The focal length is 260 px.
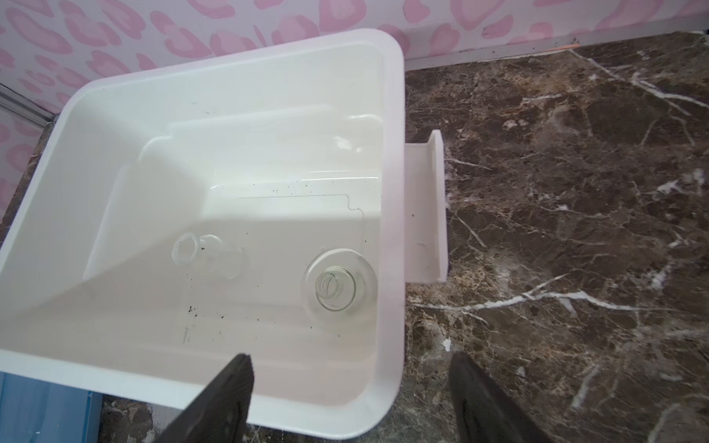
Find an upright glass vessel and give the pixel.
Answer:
(339,283)

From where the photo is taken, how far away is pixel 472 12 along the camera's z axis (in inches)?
13.49

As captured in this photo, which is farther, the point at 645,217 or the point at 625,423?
the point at 645,217

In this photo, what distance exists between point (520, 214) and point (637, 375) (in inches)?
6.28

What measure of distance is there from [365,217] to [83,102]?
1.005ft

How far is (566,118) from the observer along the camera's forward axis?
1.029 ft

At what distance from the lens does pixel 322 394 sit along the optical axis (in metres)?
0.135

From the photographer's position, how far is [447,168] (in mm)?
328

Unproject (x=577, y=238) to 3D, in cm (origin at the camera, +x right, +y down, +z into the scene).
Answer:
(23.0, 1.7, 27.7)

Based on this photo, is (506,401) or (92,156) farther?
(92,156)

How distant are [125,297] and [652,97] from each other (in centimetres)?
62.6

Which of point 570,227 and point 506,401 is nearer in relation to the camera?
point 506,401

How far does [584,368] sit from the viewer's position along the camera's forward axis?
9.70 inches

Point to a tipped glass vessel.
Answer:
[205,255]

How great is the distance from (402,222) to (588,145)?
297 millimetres

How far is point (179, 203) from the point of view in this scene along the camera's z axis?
14.14 inches

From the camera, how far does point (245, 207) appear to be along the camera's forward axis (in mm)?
372

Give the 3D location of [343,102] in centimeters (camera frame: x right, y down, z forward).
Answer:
(-1.0, -10.0, 23.4)

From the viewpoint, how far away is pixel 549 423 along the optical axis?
241mm
